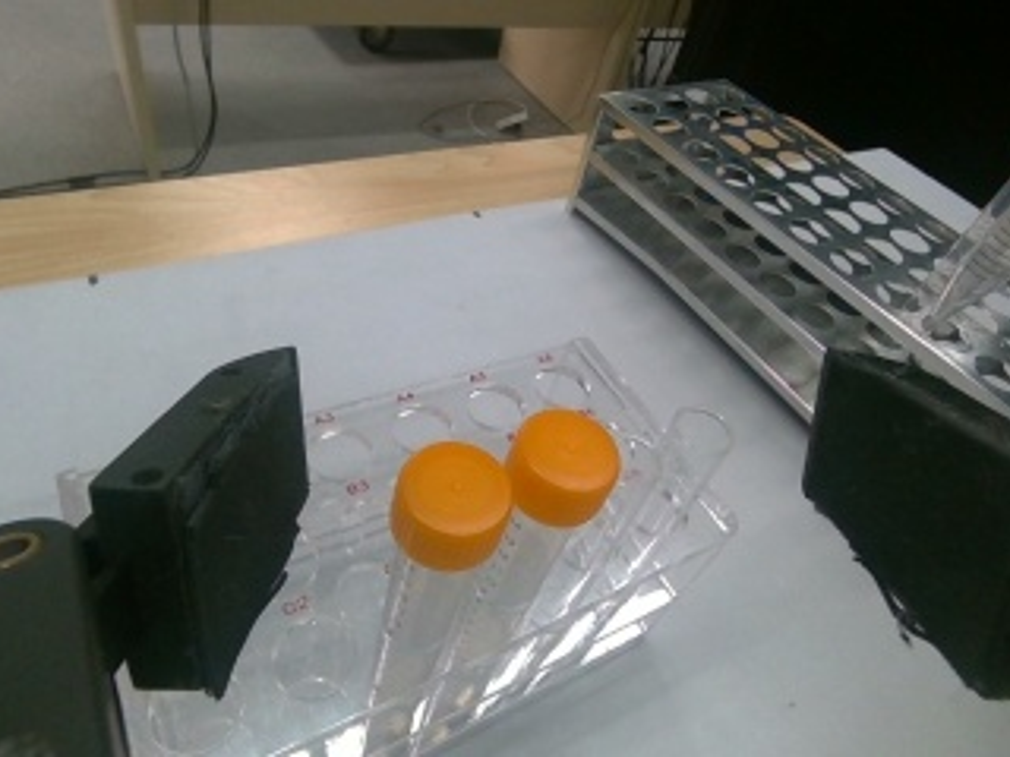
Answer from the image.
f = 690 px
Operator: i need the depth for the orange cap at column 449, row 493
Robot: roughly 11.7 cm
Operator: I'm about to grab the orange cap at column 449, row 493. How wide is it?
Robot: roughly 2.0 cm
